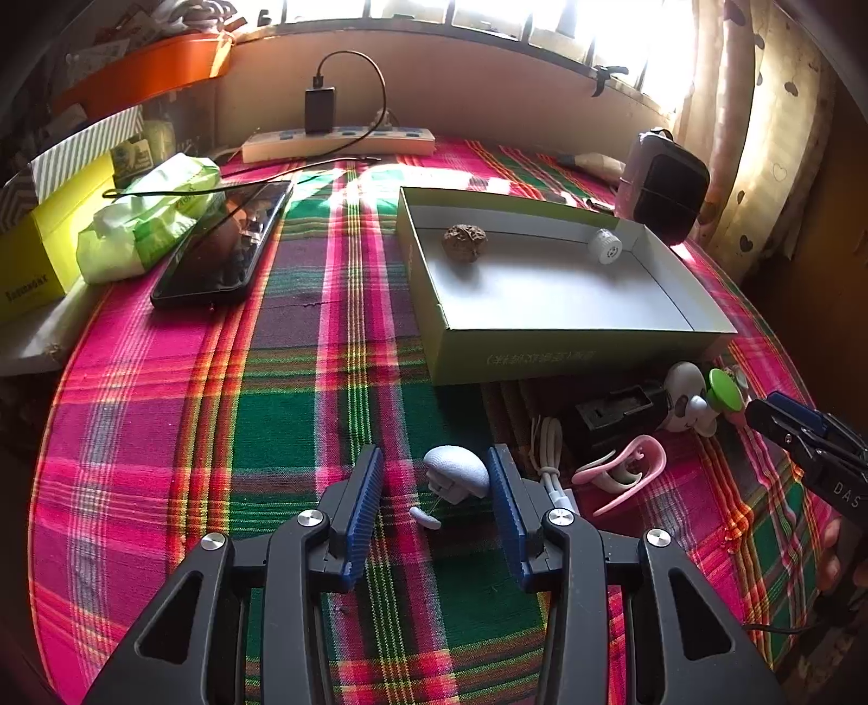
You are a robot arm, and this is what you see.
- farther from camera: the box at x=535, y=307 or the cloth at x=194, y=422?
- The box lies farther out.
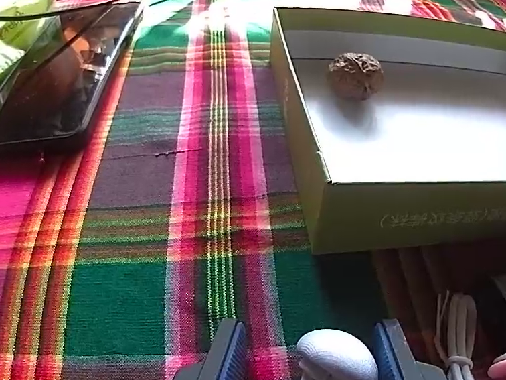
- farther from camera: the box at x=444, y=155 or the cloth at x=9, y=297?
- The box lies farther out.
